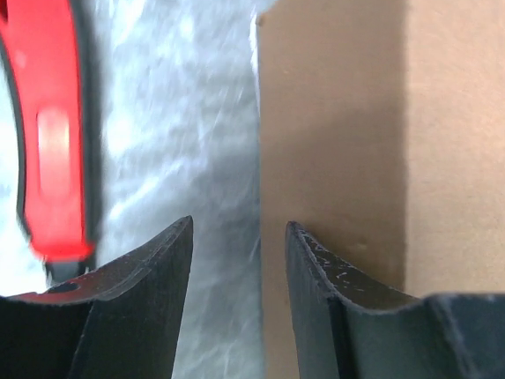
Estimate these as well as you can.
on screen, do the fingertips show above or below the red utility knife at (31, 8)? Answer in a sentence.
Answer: In the photo, the fingertips are below the red utility knife at (31, 8).
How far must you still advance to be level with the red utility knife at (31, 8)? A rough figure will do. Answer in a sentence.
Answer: Looking down the gripper's axis, the fingertips are behind the red utility knife at (31, 8) by 7 cm.
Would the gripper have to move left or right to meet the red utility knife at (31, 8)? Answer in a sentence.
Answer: From the hand's current position, the red utility knife at (31, 8) is to the left.
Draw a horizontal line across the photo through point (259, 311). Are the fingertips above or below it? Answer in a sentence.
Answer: The fingertips appear above point (259, 311) in the photo.
